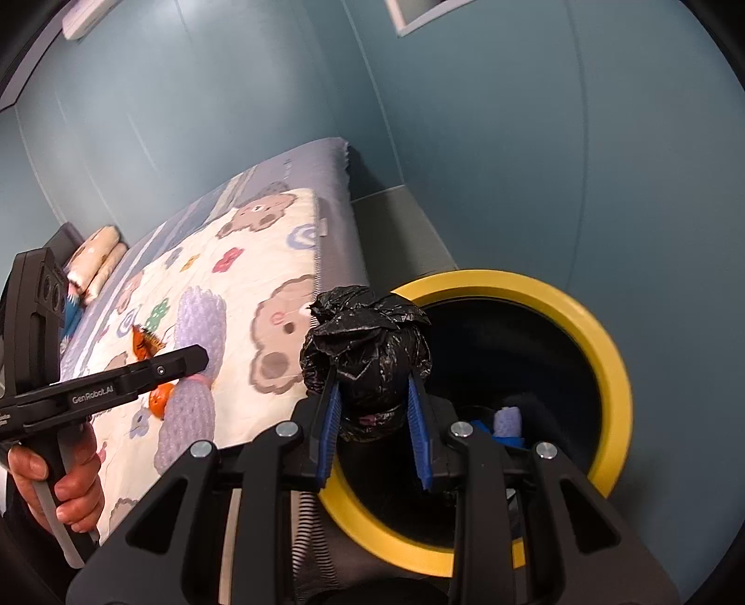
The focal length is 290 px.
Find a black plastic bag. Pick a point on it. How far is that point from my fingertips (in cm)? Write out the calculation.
Where the fingertips would meet: at (377, 380), depth ≈ 12.9 cm
Black plastic bag: at (373, 341), depth ≈ 11.5 cm
Ahead = object depth − fingertip depth = 11.5 − 12.9 = -1.4 cm
Right of the fingertips ≈ -0.2 cm
Down from the fingertips ≈ -2.1 cm
Total distance = √(ahead² + right² + down²) = √((-1.4)² + (-0.2)² + (-2.1)²) = 2.5 cm
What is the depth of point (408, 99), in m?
0.837
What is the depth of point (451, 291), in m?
0.283
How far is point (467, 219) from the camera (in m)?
0.769
